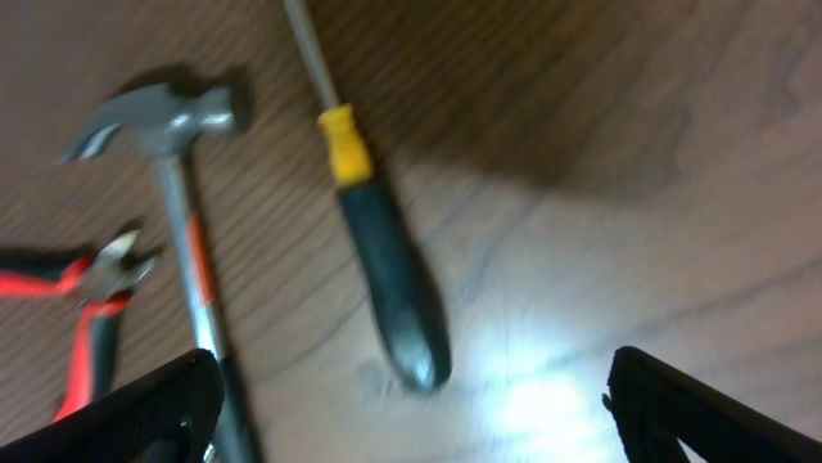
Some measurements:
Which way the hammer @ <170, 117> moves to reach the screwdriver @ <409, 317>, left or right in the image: right.
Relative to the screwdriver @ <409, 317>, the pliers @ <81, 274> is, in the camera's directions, 12.5 cm left, 1.1 cm up and 2.2 cm forward.
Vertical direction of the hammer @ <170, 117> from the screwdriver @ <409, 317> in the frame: up
